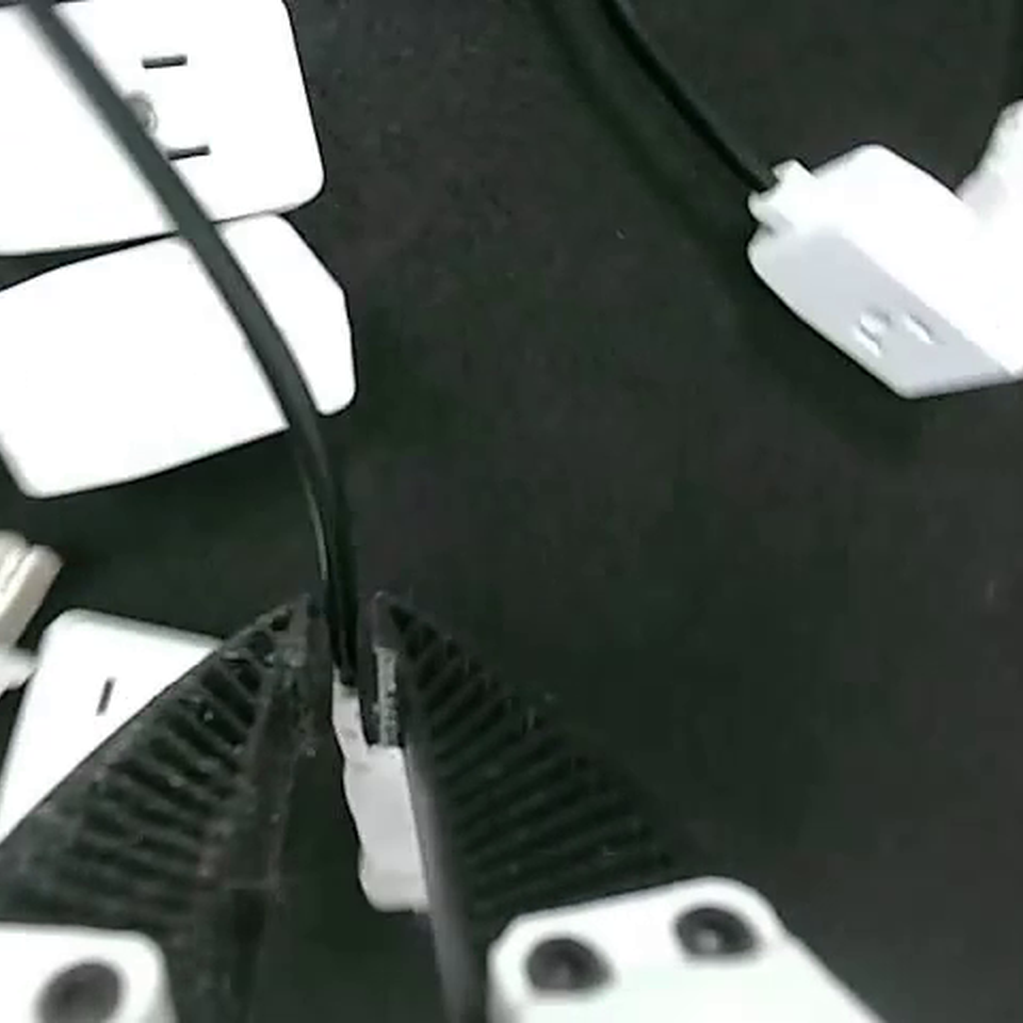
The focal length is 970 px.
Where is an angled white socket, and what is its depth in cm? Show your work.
Location: (915, 265)
Edge pixels: (892, 151), (955, 391)
Apparent size = √((955 - 892)² + (391 - 151)²) = 248 px
Real size ≈ 4.6 cm
Depth = focal length × real size / apparent size = 970 × 4.6 / 248 = 18.0 cm
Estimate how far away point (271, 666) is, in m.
0.115
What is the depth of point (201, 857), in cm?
8.7
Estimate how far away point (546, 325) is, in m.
0.177
